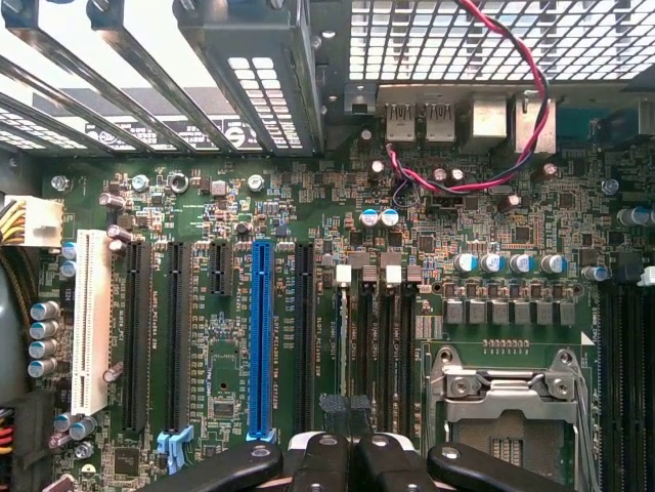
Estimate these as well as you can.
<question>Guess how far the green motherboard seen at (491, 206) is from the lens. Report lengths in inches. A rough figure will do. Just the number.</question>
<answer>8</answer>
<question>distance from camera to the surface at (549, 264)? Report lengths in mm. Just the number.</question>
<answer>185</answer>
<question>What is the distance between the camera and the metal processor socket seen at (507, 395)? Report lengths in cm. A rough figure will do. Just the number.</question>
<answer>18</answer>
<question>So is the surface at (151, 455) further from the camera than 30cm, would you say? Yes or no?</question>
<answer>No</answer>
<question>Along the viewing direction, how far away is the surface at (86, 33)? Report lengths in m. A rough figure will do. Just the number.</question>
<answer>0.10</answer>
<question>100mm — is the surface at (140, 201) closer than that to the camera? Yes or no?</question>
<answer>No</answer>
